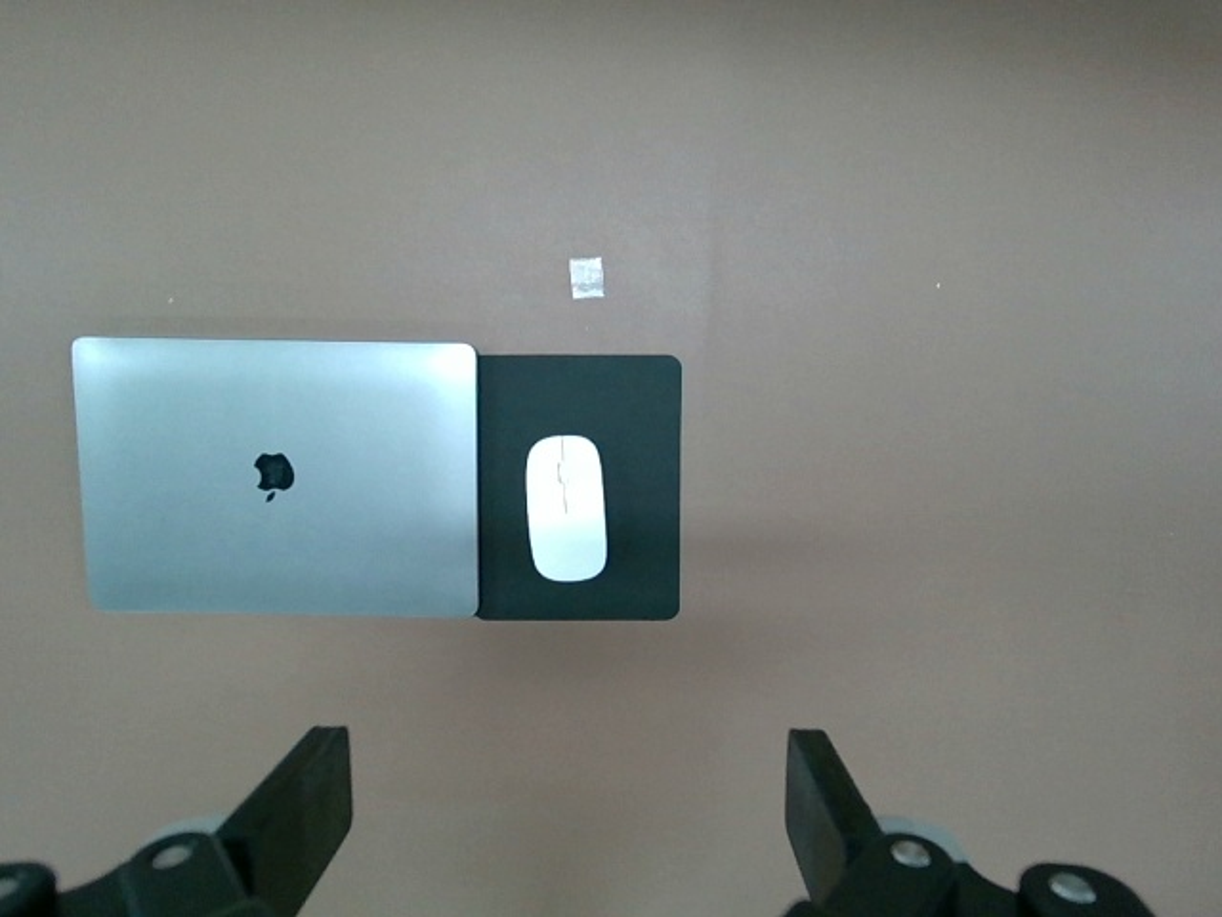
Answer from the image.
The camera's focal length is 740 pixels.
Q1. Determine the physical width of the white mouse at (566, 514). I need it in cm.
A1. 6 cm

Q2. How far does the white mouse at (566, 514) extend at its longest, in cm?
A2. 11 cm

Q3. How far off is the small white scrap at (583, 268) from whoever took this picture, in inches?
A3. 22 in

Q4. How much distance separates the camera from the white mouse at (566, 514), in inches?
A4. 22 in

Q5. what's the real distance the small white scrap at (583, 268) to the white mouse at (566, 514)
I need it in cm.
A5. 18 cm

